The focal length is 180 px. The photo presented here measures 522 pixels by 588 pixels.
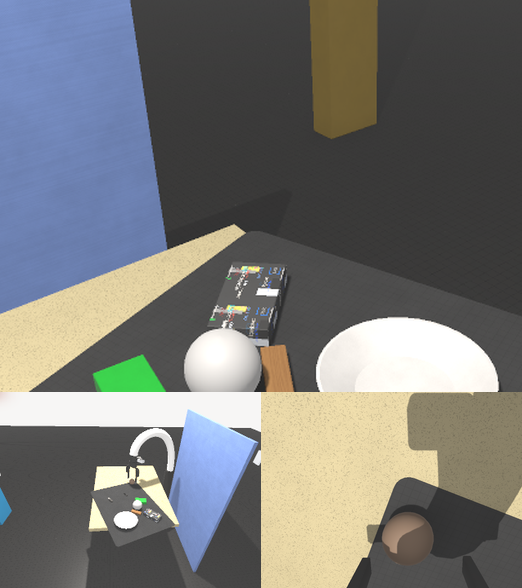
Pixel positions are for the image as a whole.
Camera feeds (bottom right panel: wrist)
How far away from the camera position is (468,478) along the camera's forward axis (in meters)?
0.173

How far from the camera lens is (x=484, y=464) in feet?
0.547

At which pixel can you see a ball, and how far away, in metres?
[407, 538], 0.146 metres

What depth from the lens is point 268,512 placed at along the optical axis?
0.210 meters

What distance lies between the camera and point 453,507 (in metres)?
0.182

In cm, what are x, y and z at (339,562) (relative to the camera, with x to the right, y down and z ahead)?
(-6.0, 8.6, 21.9)

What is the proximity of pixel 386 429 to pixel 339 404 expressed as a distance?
48mm

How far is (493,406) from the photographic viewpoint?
152mm

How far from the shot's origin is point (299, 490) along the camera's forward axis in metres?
0.199

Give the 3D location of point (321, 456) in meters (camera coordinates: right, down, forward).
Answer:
(-0.068, -0.033, 0.186)

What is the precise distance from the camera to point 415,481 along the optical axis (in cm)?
18.0

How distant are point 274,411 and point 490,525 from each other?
0.805 feet

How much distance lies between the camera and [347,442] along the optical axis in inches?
7.02
